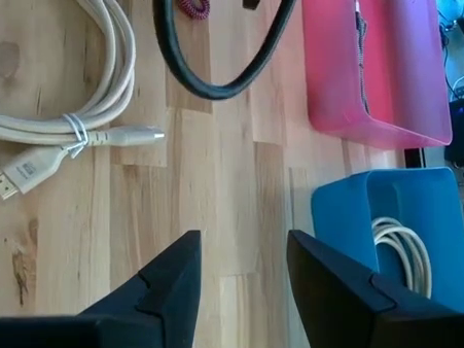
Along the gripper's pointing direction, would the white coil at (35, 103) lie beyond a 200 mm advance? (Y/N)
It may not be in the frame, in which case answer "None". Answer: N
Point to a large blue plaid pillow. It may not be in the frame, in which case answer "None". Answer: None
